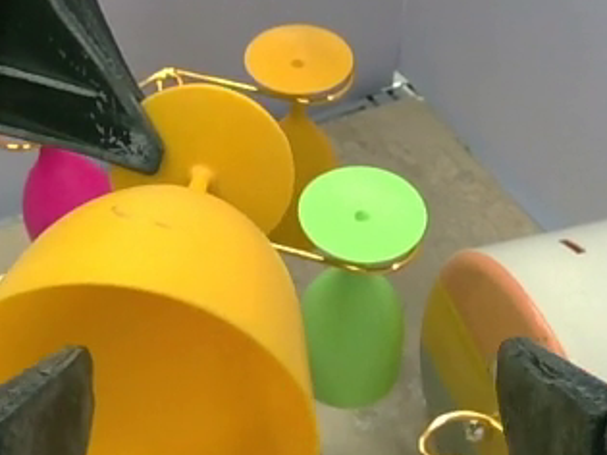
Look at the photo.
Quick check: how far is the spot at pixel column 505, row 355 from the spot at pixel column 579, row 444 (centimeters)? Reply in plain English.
Straight-line distance, the spot at pixel column 505, row 355 to the spot at pixel column 579, row 444: 4.1 cm.
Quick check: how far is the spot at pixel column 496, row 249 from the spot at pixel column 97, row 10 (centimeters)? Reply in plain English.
Straight-line distance, the spot at pixel column 496, row 249 to the spot at pixel column 97, row 10: 31.3 cm.
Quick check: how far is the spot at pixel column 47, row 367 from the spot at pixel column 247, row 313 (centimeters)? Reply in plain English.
Straight-line distance, the spot at pixel column 47, row 367 to the spot at pixel column 247, row 313: 5.1 cm.
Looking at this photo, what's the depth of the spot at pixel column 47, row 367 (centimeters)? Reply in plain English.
Relative to the camera, the spot at pixel column 47, row 367 sits at a depth of 12.8 cm.
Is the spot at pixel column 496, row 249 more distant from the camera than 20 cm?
yes
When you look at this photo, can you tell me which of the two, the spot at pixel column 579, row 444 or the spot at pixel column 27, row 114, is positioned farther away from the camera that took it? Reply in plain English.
Seen from the camera, of the spot at pixel column 579, row 444 and the spot at pixel column 27, row 114 the further one is the spot at pixel column 27, row 114.
